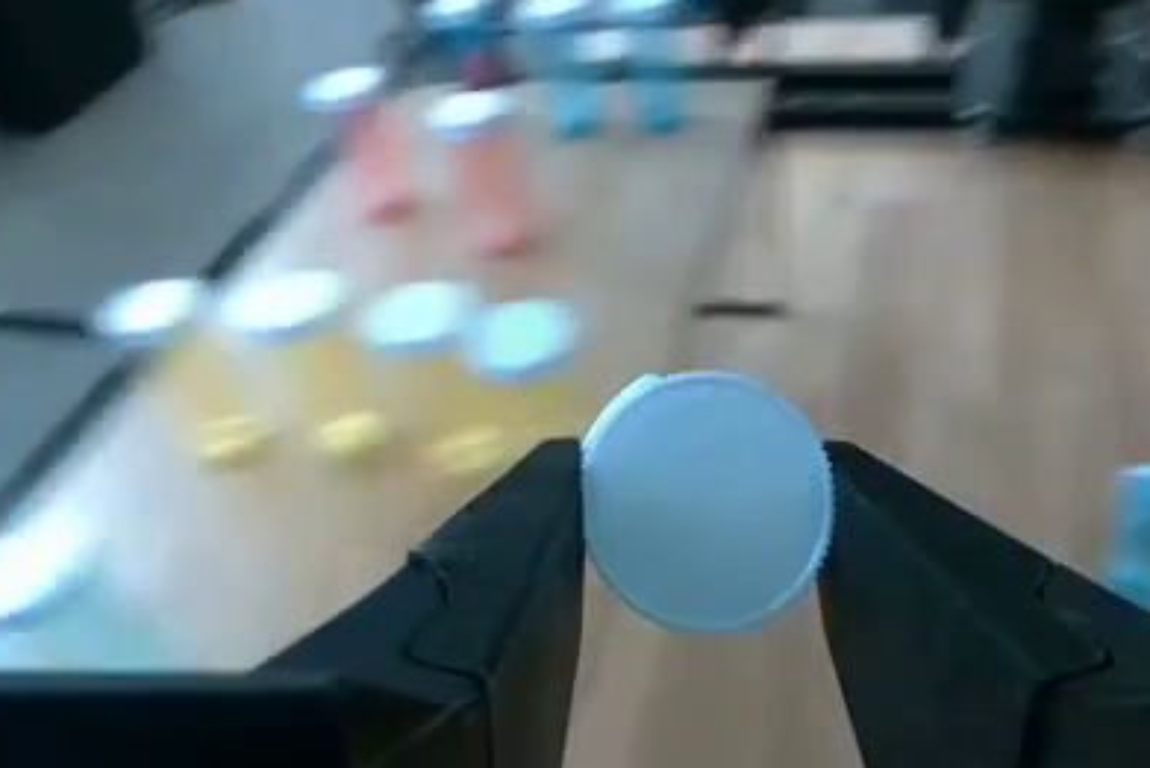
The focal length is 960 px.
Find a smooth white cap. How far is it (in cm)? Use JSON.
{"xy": [707, 501], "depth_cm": 9.6}
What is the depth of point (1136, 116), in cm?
61.0
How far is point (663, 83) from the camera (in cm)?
42.7
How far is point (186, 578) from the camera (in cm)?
28.0
